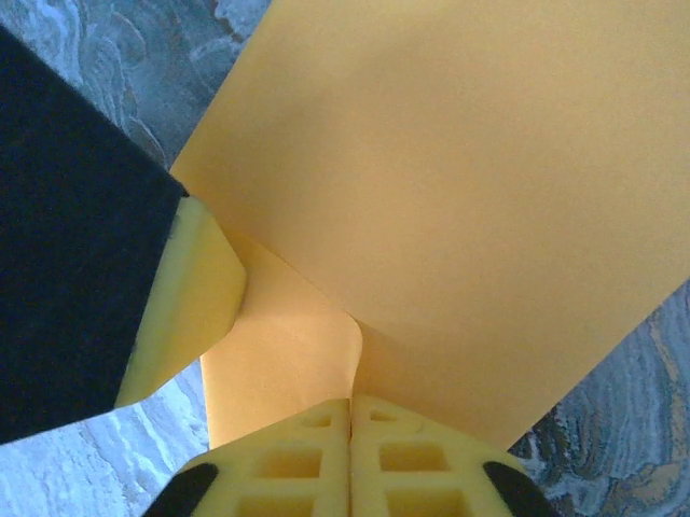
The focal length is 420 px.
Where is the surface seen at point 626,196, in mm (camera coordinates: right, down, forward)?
(51, -11, 76)

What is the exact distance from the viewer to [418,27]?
3.38 inches

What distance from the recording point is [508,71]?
0.081 metres

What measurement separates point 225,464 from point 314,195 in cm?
5.7

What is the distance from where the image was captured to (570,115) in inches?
3.08

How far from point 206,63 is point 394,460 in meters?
0.098

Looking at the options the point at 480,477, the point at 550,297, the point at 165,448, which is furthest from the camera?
the point at 165,448

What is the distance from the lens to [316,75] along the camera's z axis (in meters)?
0.094

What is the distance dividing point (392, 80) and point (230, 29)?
43 millimetres

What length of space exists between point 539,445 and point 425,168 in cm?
6.1

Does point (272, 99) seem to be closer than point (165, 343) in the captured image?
No

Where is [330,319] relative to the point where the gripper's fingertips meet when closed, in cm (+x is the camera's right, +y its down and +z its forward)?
(-0.5, -2.2, 0.2)

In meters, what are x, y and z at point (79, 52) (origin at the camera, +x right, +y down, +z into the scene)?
(-0.074, -0.057, 0.115)

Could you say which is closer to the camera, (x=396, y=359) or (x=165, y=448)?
(x=396, y=359)

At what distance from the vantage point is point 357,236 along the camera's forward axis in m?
0.093

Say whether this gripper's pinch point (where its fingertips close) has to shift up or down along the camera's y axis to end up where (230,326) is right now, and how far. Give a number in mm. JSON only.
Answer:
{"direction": "up", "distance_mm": 20}

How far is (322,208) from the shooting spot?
0.312 ft

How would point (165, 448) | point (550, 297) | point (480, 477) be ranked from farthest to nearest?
point (165, 448), point (550, 297), point (480, 477)

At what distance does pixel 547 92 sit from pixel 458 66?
18mm

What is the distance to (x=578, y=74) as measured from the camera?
0.077 m

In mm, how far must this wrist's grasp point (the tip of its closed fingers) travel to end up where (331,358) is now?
14

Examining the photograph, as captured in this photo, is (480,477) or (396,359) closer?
(480,477)

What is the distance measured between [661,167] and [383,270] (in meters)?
0.054

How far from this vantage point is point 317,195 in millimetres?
95

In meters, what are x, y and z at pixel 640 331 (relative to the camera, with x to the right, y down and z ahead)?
(0.054, 0.013, 0.077)

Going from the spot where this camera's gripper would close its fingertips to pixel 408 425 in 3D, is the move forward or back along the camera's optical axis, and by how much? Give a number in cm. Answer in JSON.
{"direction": "back", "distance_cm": 1.8}

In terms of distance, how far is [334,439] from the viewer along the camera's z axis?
71mm
